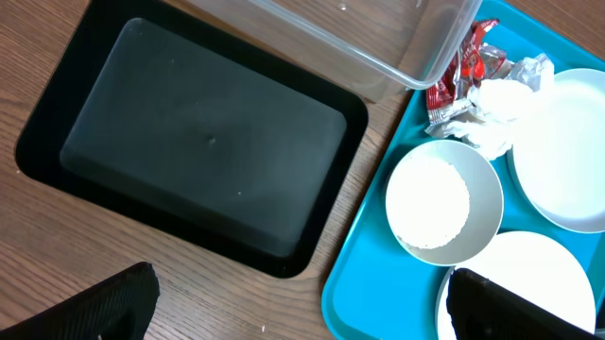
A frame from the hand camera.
**Question:** I'm trying to aim at the teal tray at pixel (379,297) — tell me the sideways and up/down shift. I need it in centimetres.
**Answer:** Right 8.2 cm, down 19.3 cm

**Question:** In the direction the gripper is pointing, how far off is the teal tray at pixel (379,297) in centimetres?
**Answer:** 16.5 cm

**Question:** left or right for the white plate at pixel (555,155)
**Answer:** Right

**Question:** How far must the end effector move forward until its tips are level with the white plate at pixel (555,155) in centimetres?
**Answer:** 26.0 cm

